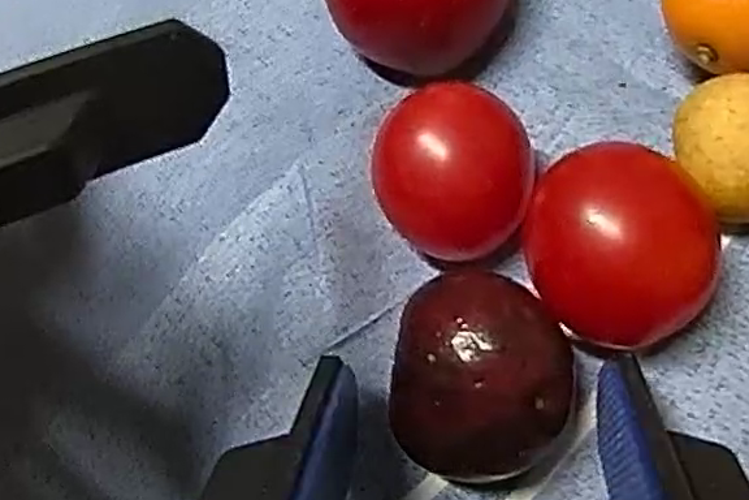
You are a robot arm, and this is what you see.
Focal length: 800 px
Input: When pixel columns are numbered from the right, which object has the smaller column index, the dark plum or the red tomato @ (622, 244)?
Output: the red tomato
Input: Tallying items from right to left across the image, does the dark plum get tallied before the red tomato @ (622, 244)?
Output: no
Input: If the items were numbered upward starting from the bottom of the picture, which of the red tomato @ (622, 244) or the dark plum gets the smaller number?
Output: the dark plum
